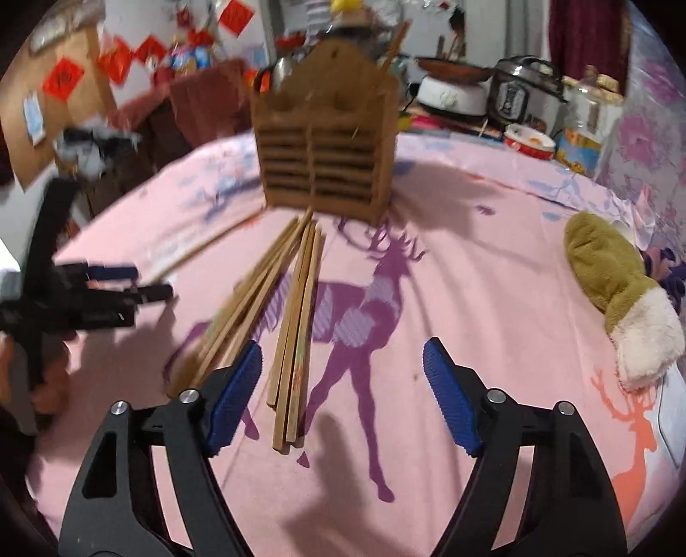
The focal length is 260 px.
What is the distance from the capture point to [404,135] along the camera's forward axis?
460 mm

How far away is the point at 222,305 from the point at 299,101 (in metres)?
0.242

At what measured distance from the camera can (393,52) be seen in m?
0.143

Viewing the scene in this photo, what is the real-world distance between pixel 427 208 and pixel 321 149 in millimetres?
134

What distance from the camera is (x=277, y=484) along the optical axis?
0.108 m

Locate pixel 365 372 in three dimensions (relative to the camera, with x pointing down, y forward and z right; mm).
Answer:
(61, 156, 13)

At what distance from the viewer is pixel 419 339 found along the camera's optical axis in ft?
0.553

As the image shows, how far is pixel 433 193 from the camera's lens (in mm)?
308

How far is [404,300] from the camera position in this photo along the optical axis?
0.631 feet

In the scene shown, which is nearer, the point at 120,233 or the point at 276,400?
the point at 276,400

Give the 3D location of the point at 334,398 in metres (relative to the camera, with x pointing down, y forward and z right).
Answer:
(0.074, 0.146, -0.006)

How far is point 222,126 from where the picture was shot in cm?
158.6

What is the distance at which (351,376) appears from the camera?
15.5 centimetres

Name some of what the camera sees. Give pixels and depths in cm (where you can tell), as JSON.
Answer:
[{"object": "wooden utensil holder", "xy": [322, 167], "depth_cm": 25.0}, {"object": "green plush mitten", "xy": [613, 274]}]

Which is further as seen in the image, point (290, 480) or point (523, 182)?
point (523, 182)

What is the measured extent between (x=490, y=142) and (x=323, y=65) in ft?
1.692

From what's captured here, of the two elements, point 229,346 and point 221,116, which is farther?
point 221,116

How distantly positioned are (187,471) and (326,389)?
4.51 inches
